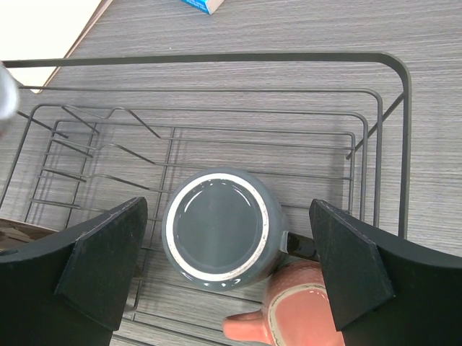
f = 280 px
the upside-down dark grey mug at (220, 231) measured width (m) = 0.08
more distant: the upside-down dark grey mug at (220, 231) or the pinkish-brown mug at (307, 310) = upside-down dark grey mug
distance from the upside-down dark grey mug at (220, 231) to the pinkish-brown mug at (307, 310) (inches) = 3
